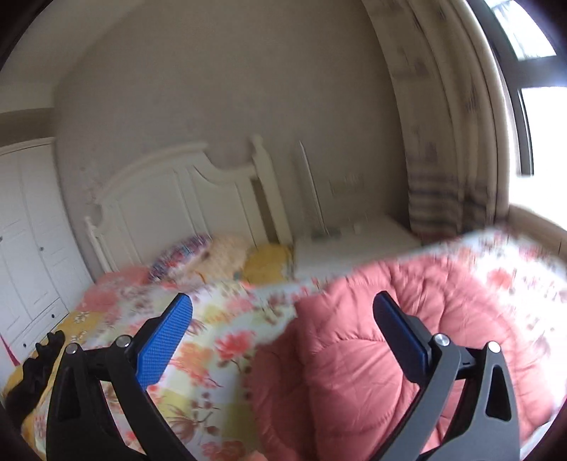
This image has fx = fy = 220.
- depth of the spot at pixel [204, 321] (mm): 394
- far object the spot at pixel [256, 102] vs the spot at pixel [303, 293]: spot at pixel [256, 102]
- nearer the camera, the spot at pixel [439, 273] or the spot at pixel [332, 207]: spot at pixel [439, 273]
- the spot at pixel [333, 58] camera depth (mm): 850
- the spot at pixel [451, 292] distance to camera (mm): 232
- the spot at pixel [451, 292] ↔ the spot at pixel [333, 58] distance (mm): 1176
